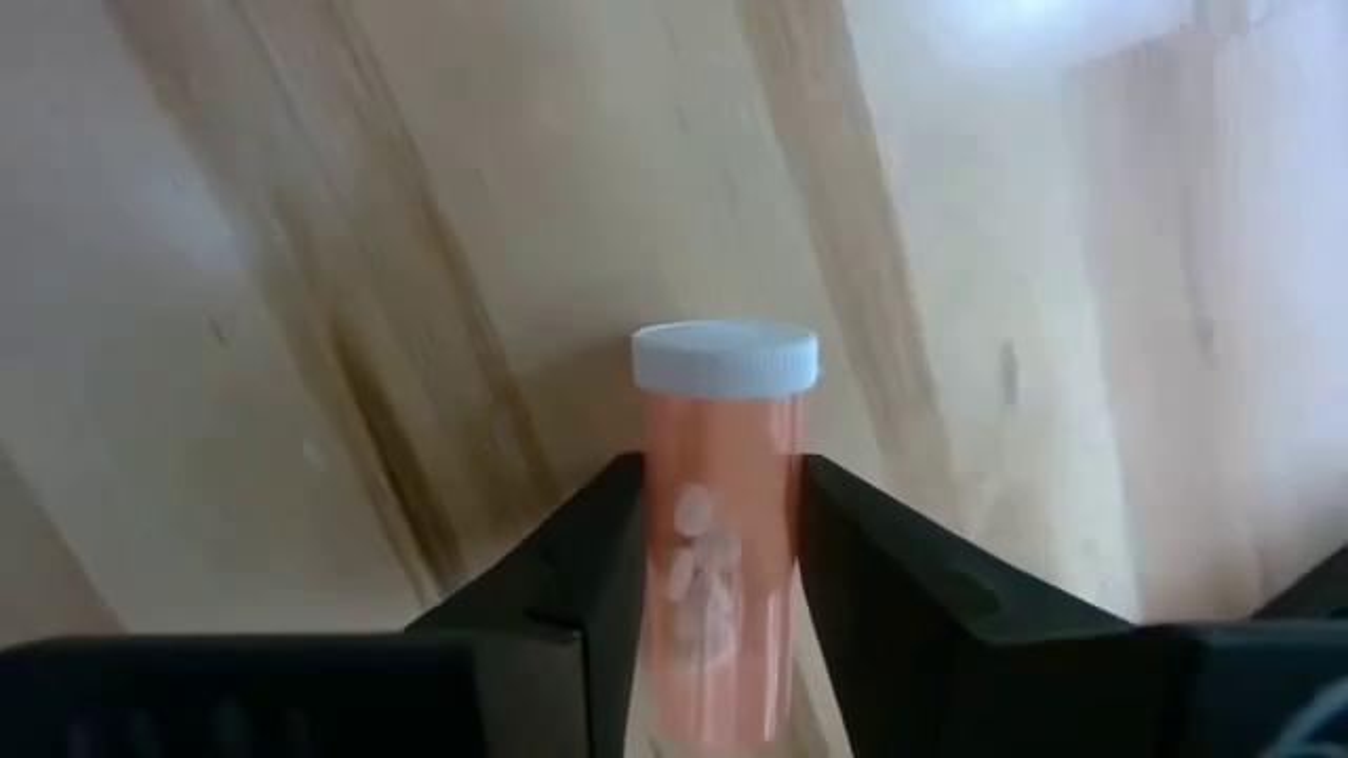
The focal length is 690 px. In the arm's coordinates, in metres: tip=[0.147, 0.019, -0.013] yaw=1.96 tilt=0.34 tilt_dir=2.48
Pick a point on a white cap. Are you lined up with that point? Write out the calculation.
White cap: at (727, 363)
Where the gripper would land: (734, 489)
Offset right in the picture ≈ -0.006 m
Offset up in the picture ≈ 0.022 m
Picture right, in the arm's axes = (cos(yaw), sin(yaw)) = (cos(1.96), sin(1.96)) = (-0.379, 0.925)
Picture up, in the arm's axes = (-sin(yaw), cos(yaw)) = (-0.925, -0.379)
Move = offset right × picture right + offset up × picture up = -0.006 × (-0.379, 0.925) + 0.022 × (-0.925, -0.379) = (-0.018, -0.014) m
New position = tip + move = (0.147, 0.019) + (-0.018, -0.014) = (0.129, 0.005) m
Length of the move = √((-0.018)² + (-0.014)²) = 0.023 m
Lined up (within 0.02 m)? 0.023 ≥ 0.02, so no
